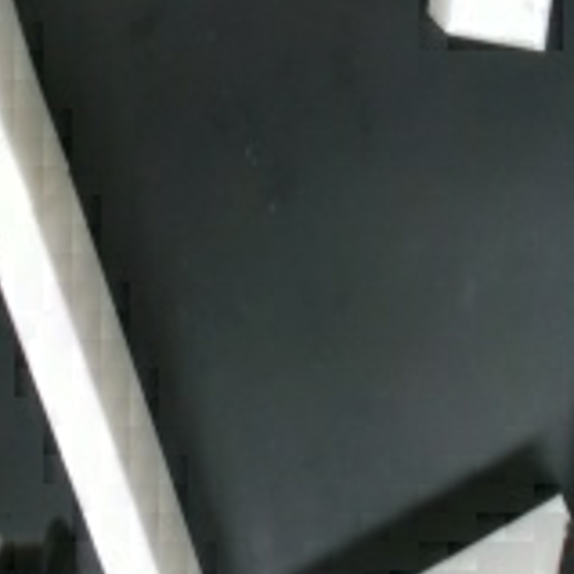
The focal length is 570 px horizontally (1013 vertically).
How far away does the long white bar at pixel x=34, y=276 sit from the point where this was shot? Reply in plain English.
The picture puts the long white bar at pixel x=34, y=276 at a depth of 20.1 centimetres.
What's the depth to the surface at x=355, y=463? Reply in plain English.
As far as I can tell, the surface at x=355, y=463 is 24.1 centimetres from the camera.
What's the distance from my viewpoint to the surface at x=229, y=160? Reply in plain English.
The estimated depth of the surface at x=229, y=160 from the camera is 21.8 centimetres.
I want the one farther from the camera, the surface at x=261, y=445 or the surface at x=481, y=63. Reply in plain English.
When the surface at x=261, y=445 and the surface at x=481, y=63 are compared by camera distance, the farther is the surface at x=261, y=445.
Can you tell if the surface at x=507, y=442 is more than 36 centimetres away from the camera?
No.
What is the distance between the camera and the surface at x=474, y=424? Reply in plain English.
The picture puts the surface at x=474, y=424 at a depth of 23.4 centimetres.
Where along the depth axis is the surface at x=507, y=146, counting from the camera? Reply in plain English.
The range from the camera to the surface at x=507, y=146 is 21.1 centimetres.
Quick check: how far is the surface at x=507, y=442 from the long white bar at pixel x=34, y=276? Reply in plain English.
The vector from the surface at x=507, y=442 to the long white bar at pixel x=34, y=276 has a length of 18.6 centimetres.
